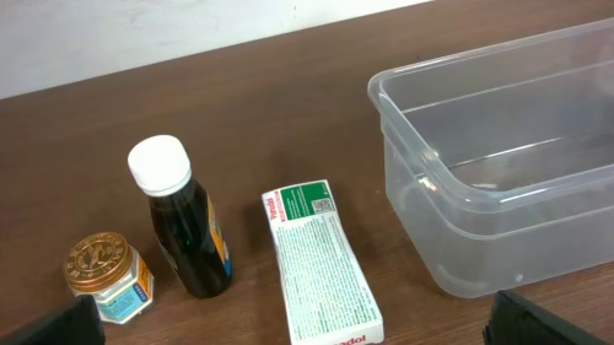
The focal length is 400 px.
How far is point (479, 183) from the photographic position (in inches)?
12.60

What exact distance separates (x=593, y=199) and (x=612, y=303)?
3.21 inches

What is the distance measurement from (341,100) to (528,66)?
19.4 centimetres

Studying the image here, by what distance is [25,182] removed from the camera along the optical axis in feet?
1.294

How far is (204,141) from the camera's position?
41.2 cm

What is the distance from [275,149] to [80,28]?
357 mm

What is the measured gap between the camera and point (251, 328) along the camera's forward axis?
0.250 metres

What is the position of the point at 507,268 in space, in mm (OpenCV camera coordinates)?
(116, 55, 232)

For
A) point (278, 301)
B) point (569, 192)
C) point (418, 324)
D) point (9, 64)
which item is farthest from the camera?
point (9, 64)

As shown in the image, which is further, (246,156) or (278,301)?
(246,156)

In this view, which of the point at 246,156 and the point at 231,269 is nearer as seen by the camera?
the point at 231,269

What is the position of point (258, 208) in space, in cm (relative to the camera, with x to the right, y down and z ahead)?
(-4.0, 2.9, 32.9)

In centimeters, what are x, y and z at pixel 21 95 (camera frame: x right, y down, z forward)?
(-40.8, -11.1, 55.6)

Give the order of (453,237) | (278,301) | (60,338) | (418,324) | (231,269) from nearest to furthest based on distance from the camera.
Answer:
1. (60,338)
2. (453,237)
3. (418,324)
4. (278,301)
5. (231,269)

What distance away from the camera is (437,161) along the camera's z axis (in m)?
0.204

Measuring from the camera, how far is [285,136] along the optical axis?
40.1 cm

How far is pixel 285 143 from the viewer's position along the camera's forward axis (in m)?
0.393

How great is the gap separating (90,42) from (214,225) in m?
0.438

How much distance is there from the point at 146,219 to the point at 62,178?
12.9cm

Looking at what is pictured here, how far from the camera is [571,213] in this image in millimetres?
206

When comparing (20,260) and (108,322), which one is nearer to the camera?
(108,322)

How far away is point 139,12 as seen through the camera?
53.8 centimetres

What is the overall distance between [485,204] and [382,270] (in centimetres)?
10.4
